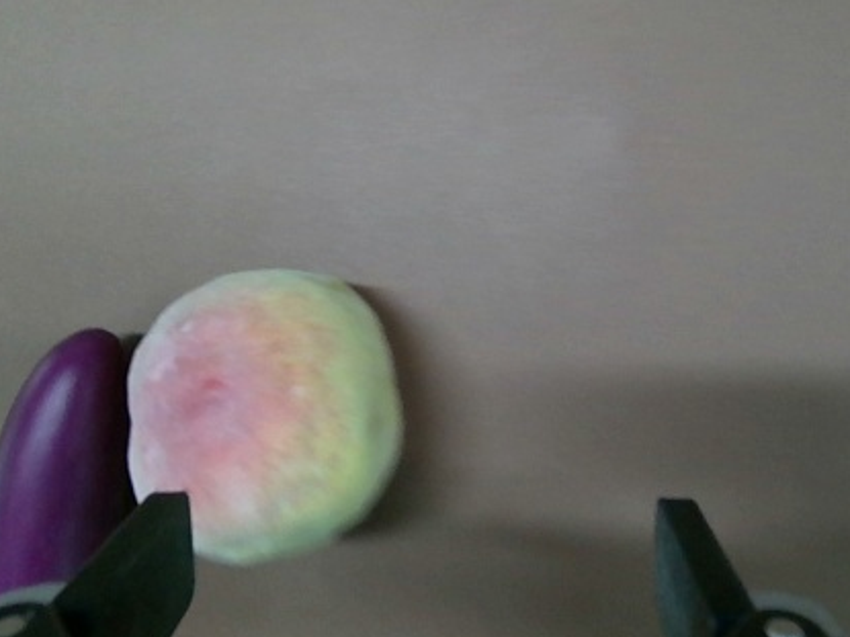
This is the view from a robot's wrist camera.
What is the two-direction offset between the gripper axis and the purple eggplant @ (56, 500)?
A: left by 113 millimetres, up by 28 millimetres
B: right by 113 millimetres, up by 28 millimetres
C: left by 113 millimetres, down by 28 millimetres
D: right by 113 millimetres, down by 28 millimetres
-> C
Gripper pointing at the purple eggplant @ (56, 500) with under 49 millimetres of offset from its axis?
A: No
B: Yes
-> A
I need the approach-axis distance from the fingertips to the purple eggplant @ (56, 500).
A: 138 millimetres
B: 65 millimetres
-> B
